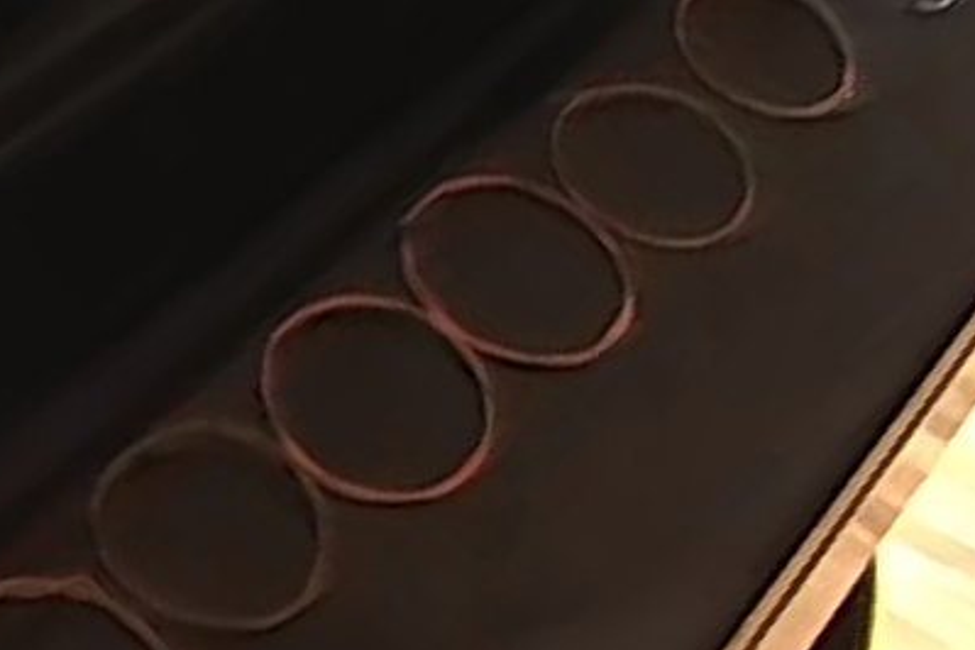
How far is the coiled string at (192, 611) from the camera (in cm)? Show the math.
Edges: (89, 528), (328, 528)
True span ~ 6.4 cm
Span in the image = 328 - 89 = 239 px
Focal length ~ 1910 px
Depth = focal length * true span / span in the image = 1910 * 6.4 / 239 = 51.1 cm
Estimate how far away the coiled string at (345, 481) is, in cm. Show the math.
Edges: (257, 400), (496, 400)
True span ~ 6.9 cm
Span in the image = 496 - 257 = 239 px
Depth = focal length * true span / span in the image = 1910 * 6.9 / 239 = 55.1 cm
